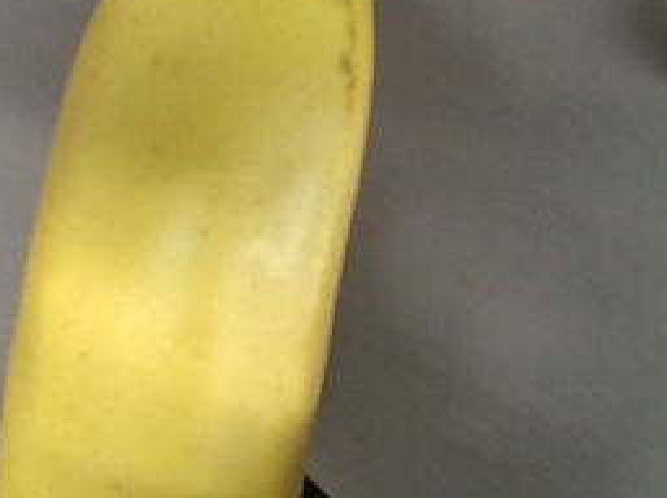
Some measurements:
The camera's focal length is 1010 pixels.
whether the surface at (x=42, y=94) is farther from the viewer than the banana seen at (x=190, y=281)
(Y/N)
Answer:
Y
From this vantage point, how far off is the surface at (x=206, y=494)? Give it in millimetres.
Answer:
105 millimetres or so.
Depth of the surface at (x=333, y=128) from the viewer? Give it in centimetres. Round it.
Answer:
Estimated at 11 centimetres.
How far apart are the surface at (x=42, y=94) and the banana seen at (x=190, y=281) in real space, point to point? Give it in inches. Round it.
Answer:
approx 3 inches
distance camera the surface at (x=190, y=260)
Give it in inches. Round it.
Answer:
It's about 4 inches away.
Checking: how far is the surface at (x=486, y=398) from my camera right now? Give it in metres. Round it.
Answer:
About 0.18 metres from the camera.
